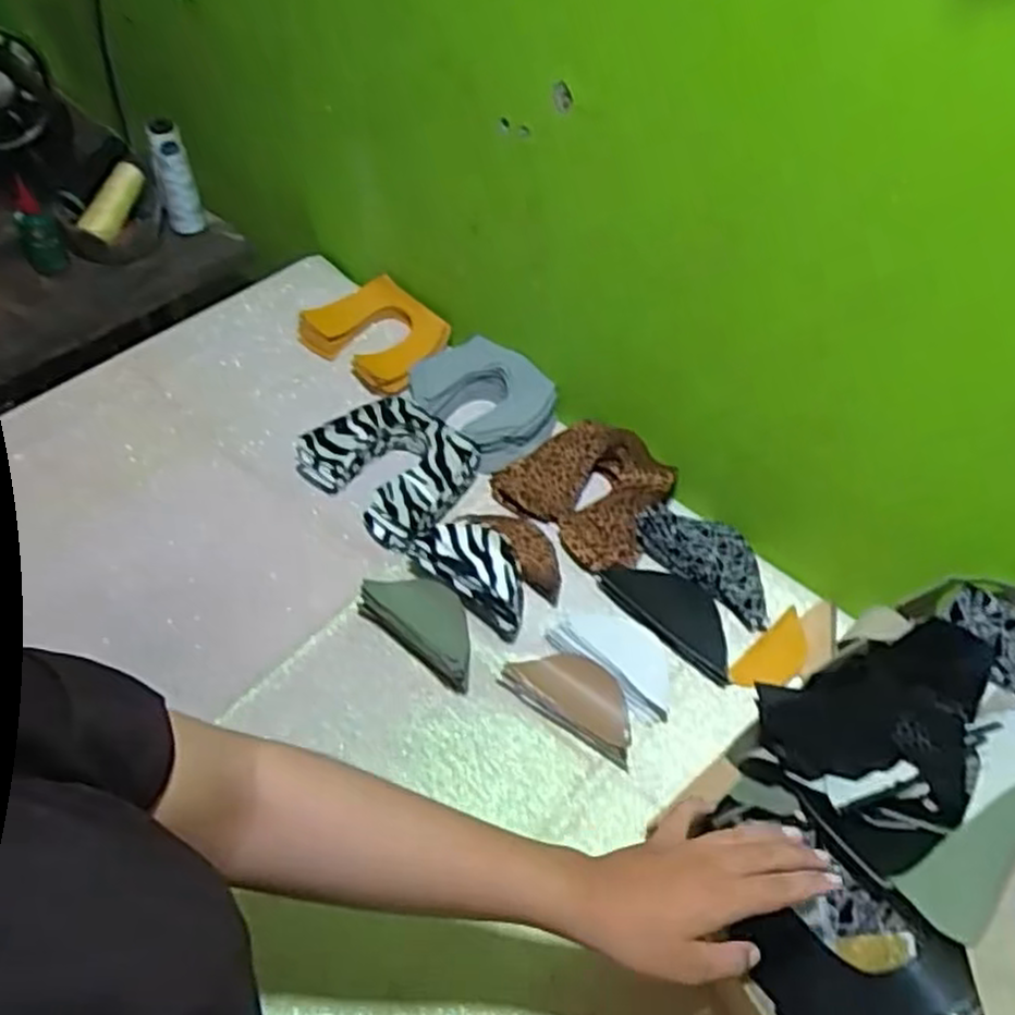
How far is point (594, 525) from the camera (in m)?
0.817
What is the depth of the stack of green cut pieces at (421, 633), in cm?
72.5
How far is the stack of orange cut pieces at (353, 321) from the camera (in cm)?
97.1
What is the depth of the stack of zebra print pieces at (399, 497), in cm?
83.9
